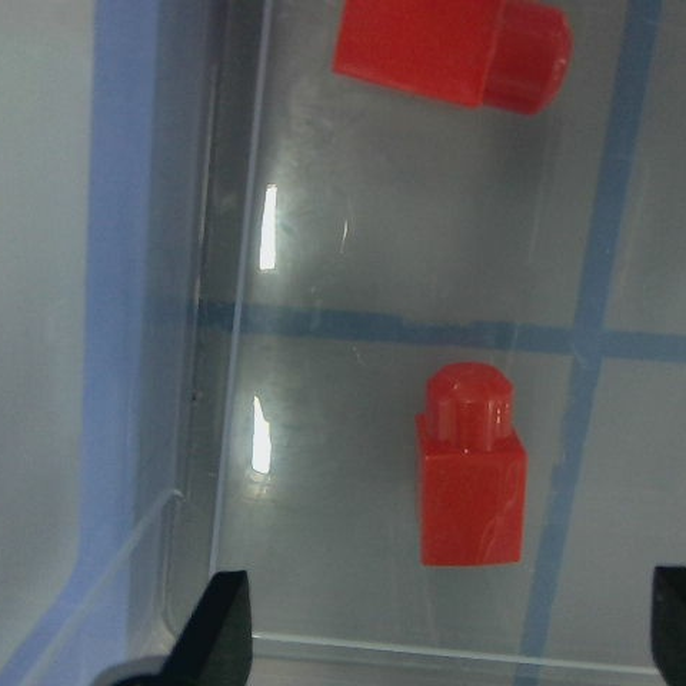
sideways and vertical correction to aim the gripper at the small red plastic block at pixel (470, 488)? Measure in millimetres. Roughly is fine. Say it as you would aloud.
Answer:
Nine millimetres right / twelve millimetres up
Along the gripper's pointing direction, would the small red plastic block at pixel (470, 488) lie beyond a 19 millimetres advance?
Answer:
Yes
